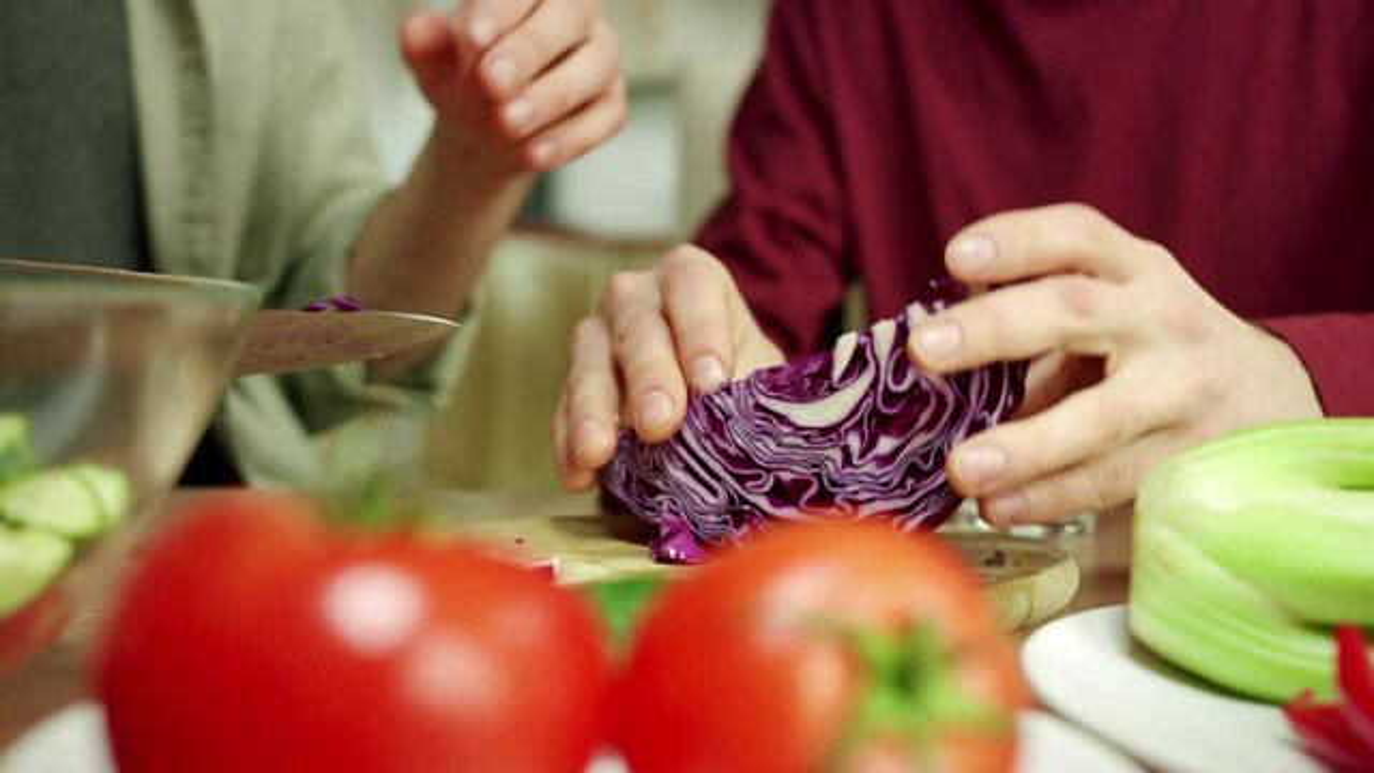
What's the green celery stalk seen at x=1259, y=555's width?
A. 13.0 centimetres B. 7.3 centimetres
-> B
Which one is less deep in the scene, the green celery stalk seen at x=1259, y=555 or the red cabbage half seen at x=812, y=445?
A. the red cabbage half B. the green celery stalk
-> B
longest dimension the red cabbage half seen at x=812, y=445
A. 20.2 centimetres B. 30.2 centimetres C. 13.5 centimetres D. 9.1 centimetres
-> C
